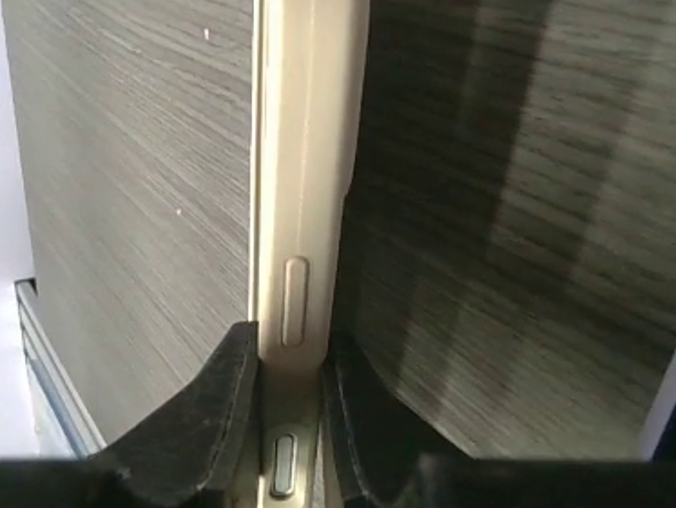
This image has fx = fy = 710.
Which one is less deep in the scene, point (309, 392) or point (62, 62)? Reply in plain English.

Between point (309, 392) and point (62, 62), the lens is nearest to point (309, 392).

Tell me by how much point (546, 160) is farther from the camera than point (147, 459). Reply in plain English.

From the camera, point (546, 160) is more distant than point (147, 459) by 45 mm.

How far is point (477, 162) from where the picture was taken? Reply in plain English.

Point (477, 162) has a depth from the camera of 134 mm.

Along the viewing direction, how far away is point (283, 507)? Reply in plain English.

Along the camera's viewing axis, point (283, 507) is 133 mm out.

